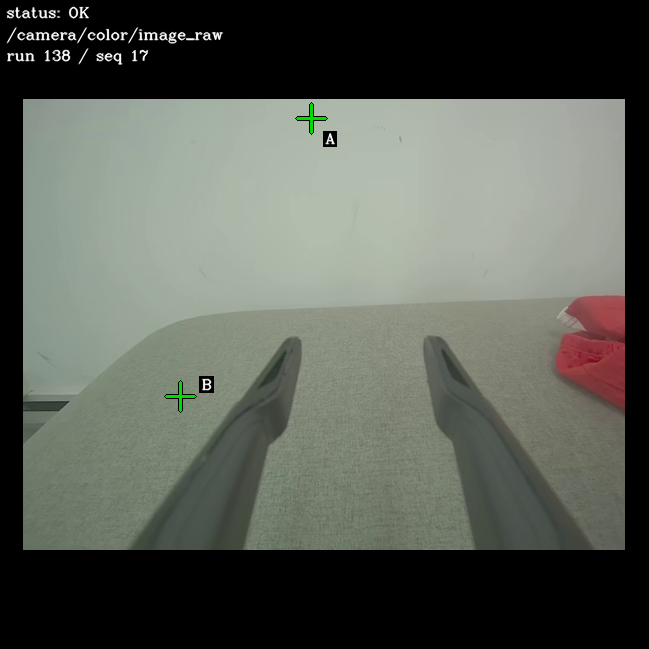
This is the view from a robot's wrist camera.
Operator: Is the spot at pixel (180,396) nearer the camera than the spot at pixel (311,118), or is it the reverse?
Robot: the spot at pixel (180,396)
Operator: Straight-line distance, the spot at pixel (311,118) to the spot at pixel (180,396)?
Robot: ~48.6 cm
